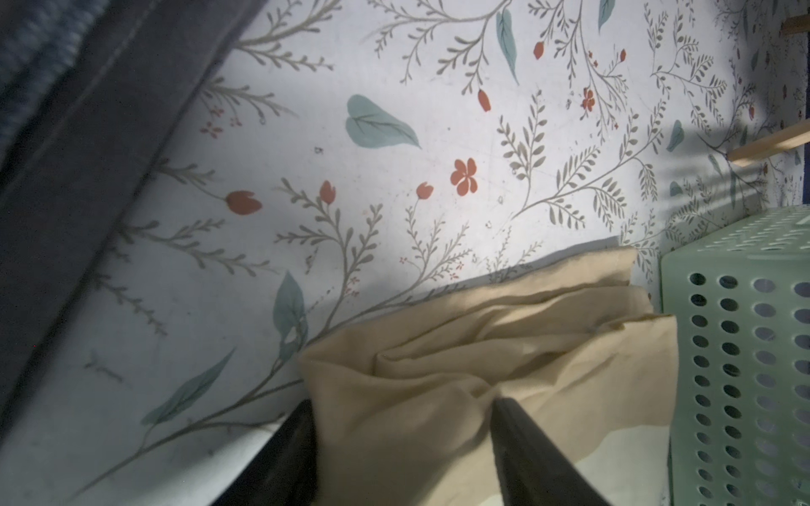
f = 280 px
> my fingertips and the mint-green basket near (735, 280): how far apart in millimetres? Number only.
238
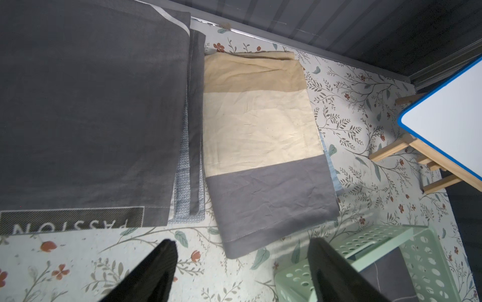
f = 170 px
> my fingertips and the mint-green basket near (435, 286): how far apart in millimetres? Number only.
392
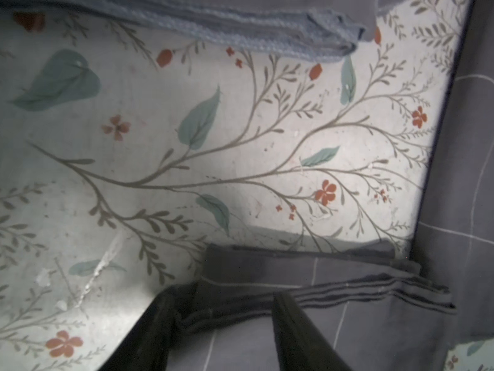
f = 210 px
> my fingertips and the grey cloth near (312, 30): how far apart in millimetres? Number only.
124
